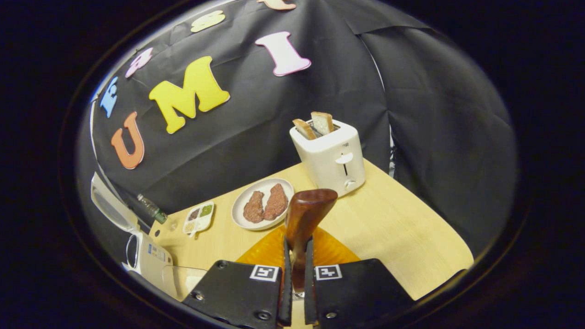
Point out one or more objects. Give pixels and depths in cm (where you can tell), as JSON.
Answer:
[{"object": "white toaster", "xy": [330, 155], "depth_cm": 27.4}, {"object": "brown wooden spoon", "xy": [306, 215], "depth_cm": 8.0}, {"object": "cooker", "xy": [146, 252]}, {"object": "small bottle", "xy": [150, 209]}, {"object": "plate", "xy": [242, 219], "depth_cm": 37.4}]

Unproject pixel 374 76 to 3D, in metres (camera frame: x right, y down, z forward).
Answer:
(0.426, -0.527, 0.556)

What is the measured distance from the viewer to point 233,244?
31.2 centimetres

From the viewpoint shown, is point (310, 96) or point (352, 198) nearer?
point (352, 198)

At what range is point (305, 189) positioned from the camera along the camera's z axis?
1.369ft

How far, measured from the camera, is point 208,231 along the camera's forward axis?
1.254 ft

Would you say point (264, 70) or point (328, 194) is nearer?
point (328, 194)

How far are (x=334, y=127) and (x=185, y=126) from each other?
62.0cm

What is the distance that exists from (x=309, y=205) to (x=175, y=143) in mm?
745

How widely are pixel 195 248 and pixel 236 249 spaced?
0.184 m

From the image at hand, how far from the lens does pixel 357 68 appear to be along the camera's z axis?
53.7 centimetres

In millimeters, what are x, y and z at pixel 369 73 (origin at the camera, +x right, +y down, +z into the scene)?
(393, -541, 547)

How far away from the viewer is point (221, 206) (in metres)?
0.486

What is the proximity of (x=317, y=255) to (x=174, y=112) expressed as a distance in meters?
0.765

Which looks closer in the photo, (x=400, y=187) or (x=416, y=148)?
(x=400, y=187)

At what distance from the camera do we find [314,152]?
277 mm

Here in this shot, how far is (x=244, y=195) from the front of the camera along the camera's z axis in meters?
0.466

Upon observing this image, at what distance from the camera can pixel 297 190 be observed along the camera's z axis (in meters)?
0.423
